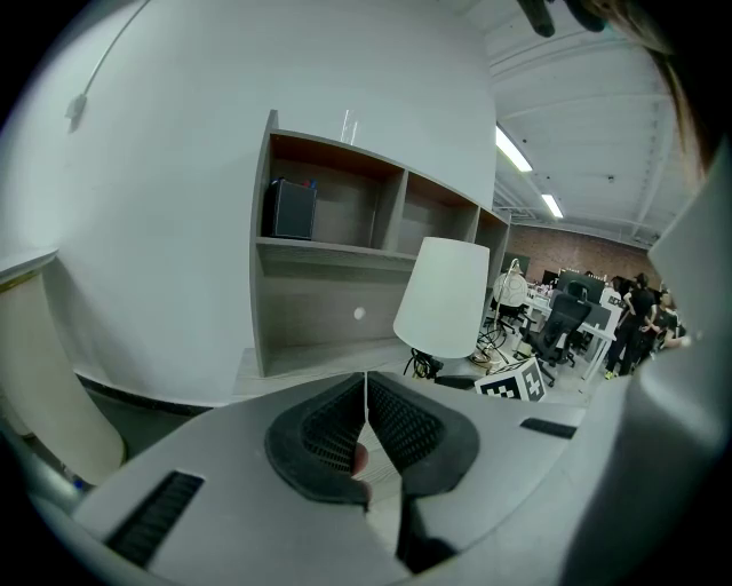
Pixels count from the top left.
### Depth estimate for the surface at (504, 176), please.
(A) 251 cm (B) 417 cm
A

### Depth estimate for the surface at (326, 188), please.
(A) 171 cm (B) 107 cm (C) 67 cm (D) 42 cm
D

### Depth estimate for the surface at (405, 441), please.
(A) 4 cm (B) 7 cm (C) 1 cm (D) 2 cm
B

### Depth estimate for the surface at (506, 279), please.
(A) 52 cm (B) 5 cm (C) 24 cm (D) 11 cm
A

### Depth estimate for the surface at (477, 333), please.
(A) 26 cm (B) 6 cm (C) 16 cm (D) 10 cm
A

